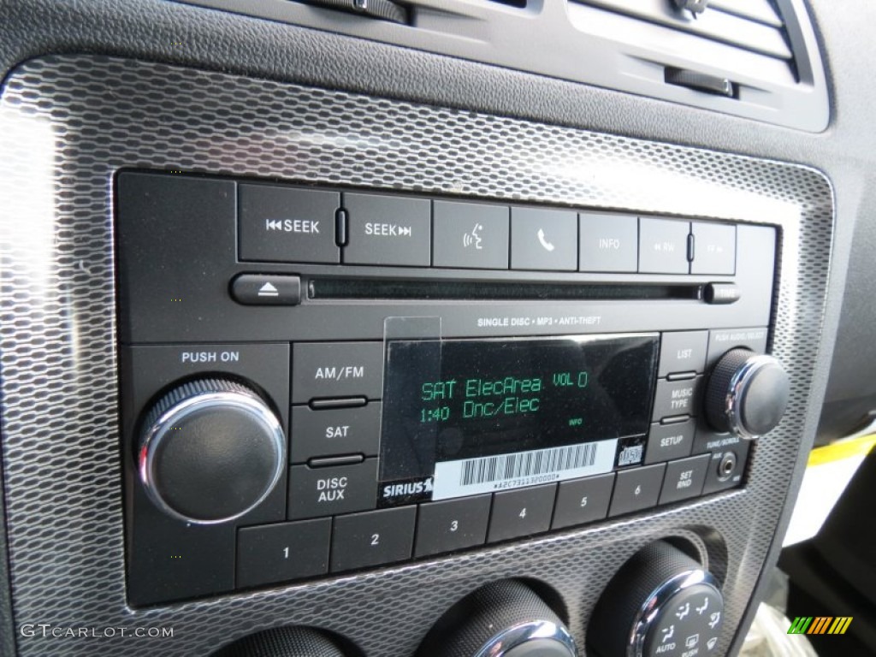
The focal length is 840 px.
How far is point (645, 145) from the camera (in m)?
0.245
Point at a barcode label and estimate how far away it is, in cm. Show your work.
Pixel: (523, 469)
Edges: (435, 482), (614, 454)
Size in the image = √((614 - 435)² + (482 - 454)²) = 181 px
Real size ≈ 5.3 cm
Depth = focal length × real size / size in the image = 840 × 5.3 / 181 = 24.6 cm
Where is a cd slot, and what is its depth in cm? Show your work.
Pixel: (493, 291)
Edges: (310, 287), (699, 291)
Size in the image = √((699 - 310)² + (291 - 287)²) = 389 px
Real size ≈ 10.7 cm
Depth = focal length × real size / size in the image = 840 × 10.7 / 389 = 23.1 cm
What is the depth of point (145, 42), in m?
0.186
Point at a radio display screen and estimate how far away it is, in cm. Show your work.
Pixel: (509, 410)
Edges: (383, 436), (654, 381)
Size in the image = √((654 - 383)² + (436 - 381)²) = 277 px
Real size ≈ 7.9 cm
Depth = focal length × real size / size in the image = 840 × 7.9 / 277 = 24.0 cm
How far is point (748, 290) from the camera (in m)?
0.280
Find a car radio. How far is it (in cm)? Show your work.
Pixel: (421, 375)
Edges: (126, 397), (767, 344)
Size in the image = √((767 - 126)² + (397 - 344)²) = 643 px
Real size ≈ 17.3 cm
Depth = focal length × real size / size in the image = 840 × 17.3 / 643 = 22.6 cm
